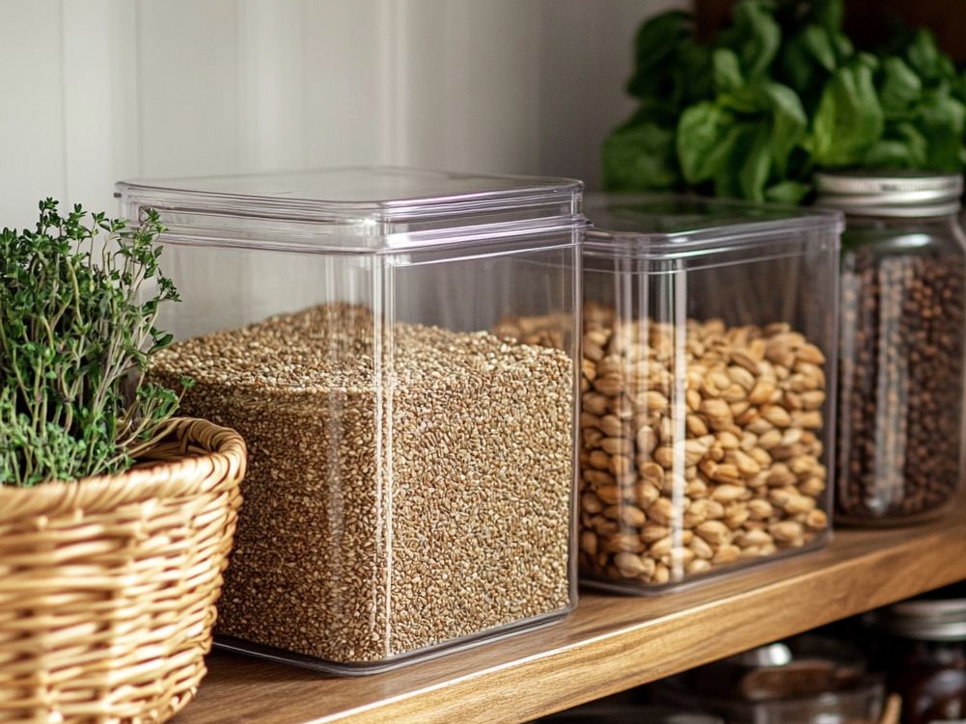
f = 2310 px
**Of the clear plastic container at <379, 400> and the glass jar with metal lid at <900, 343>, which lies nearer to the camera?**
the clear plastic container

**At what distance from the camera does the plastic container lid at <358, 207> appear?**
92.9 cm

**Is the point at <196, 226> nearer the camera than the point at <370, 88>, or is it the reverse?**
the point at <196, 226>

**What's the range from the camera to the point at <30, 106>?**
105.4 cm

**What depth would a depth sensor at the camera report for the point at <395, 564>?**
93.7 cm

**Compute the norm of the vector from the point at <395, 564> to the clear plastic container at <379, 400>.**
6.8 cm

